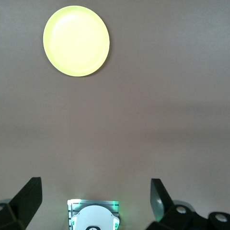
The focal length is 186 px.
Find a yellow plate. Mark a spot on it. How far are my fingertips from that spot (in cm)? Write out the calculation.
Where the fingertips would meet: at (98, 183), depth ≈ 16.4 cm
Yellow plate: at (76, 41), depth ≈ 52.7 cm
Forward = object depth - fingertip depth = 52.7 - 16.4 = 36.3 cm
Right of the fingertips ≈ -8.8 cm
Down from the fingertips ≈ -27.3 cm
Total distance = sqrt(forward^2 + right^2 + down^2) = sqrt(36.3^2 + (-8.8)^2 + (-27.3)^2) = 46.3 cm
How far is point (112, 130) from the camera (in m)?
0.61
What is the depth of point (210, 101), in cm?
57.7
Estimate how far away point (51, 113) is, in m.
0.60
